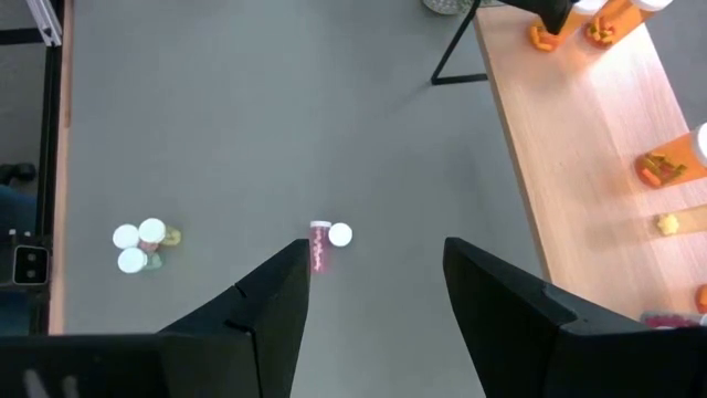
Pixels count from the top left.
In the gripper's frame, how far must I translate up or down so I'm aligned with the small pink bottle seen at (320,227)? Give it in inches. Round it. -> down 5
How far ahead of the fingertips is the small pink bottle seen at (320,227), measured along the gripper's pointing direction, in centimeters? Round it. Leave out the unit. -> 32
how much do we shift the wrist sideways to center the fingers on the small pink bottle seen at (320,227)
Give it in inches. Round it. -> left 2
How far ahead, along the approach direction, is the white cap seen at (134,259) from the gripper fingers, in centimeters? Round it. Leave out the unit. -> 24
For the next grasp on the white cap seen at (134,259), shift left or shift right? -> left
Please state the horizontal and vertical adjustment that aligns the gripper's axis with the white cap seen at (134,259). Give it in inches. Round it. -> left 10 and down 6
